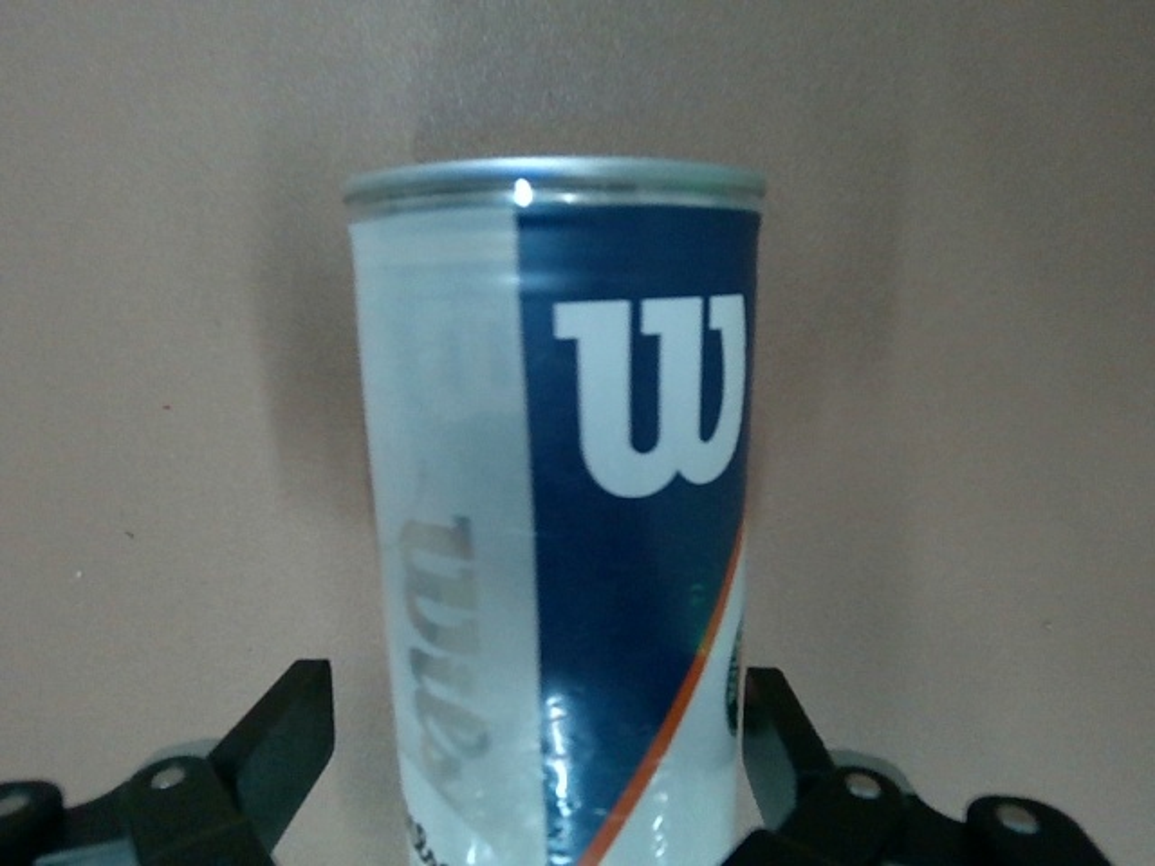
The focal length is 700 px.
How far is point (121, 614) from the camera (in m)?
0.192
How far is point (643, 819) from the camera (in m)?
0.123
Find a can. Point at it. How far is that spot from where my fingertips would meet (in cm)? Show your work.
Where the fingertips would meet: at (539, 705), depth ≈ 16.4 cm
Can: at (554, 305), depth ≈ 9.9 cm
Ahead = object depth − fingertip depth = 9.9 − 16.4 = -6.5 cm
Right of the fingertips ≈ 0.6 cm
Down from the fingertips ≈ -8.1 cm
Straight-line distance = √(ahead² + right² + down²) = √((-6.5)² + 0.6² + (-8.1)²) = 10.4 cm
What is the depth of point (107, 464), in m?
0.182
